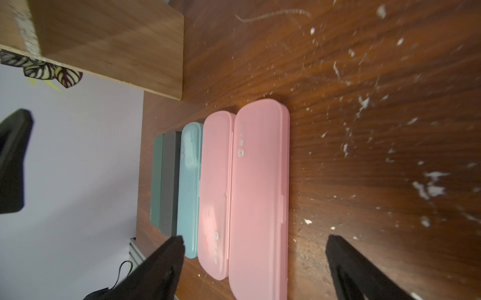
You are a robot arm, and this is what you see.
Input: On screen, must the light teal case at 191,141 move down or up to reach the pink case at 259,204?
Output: Down
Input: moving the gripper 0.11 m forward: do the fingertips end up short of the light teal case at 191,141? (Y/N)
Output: Y
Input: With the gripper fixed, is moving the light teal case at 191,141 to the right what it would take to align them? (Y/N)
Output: Y
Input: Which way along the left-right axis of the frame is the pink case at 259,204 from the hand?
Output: Right
